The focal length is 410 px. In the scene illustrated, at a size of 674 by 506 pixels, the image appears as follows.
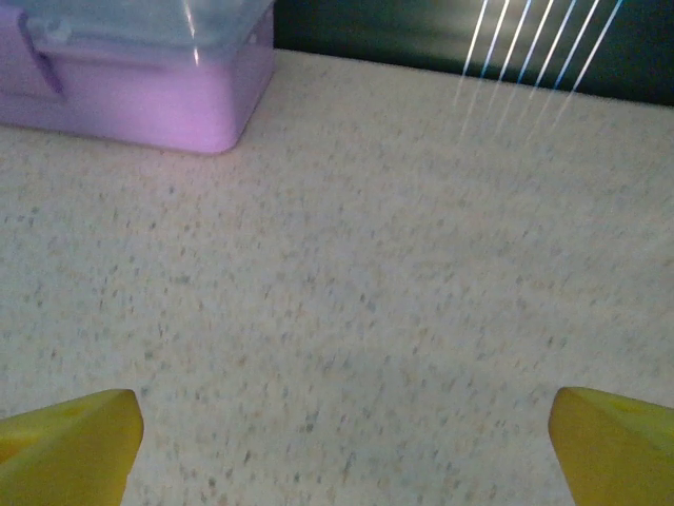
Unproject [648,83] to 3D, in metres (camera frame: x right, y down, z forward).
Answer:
(0.301, -0.168, 0.396)

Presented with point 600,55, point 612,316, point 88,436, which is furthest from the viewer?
point 600,55

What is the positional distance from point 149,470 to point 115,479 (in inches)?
3.54

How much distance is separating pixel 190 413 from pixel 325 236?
0.396ft

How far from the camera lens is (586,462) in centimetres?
8.1

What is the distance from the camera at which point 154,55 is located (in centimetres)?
23.0

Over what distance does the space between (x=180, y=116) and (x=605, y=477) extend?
0.27 m

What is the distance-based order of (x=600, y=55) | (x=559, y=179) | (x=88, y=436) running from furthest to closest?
(x=600, y=55), (x=559, y=179), (x=88, y=436)

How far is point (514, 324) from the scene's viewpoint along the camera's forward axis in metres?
0.22

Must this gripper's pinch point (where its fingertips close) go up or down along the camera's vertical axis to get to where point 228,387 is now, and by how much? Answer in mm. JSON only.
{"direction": "down", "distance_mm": 24}

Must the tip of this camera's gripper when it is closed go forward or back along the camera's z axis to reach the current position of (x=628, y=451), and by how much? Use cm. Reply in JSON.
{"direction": "back", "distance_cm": 2.3}

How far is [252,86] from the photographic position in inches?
12.05

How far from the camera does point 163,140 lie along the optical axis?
28.0 cm

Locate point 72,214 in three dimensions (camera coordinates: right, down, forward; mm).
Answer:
(-159, -25, 244)

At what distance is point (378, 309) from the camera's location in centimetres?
21.8

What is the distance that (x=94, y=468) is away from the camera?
3.06 inches

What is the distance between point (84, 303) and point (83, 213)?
67 mm

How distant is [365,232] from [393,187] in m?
0.05

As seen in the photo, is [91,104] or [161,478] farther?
[91,104]

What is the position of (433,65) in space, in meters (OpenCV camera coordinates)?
(0.096, -0.194, 0.417)

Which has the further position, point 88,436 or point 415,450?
point 415,450

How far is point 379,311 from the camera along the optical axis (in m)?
0.22

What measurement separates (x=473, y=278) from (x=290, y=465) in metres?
0.14

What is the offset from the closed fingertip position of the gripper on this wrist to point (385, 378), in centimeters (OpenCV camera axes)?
(2.1, 2.2, 10.0)

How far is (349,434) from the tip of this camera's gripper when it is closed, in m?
0.09

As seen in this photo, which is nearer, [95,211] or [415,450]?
[415,450]

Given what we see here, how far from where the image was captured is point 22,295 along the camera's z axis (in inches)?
8.13
